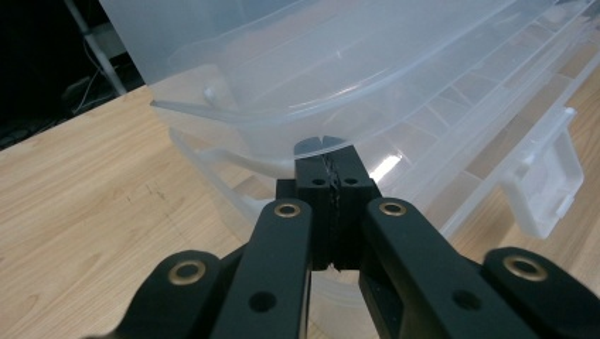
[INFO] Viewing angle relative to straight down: 43 deg
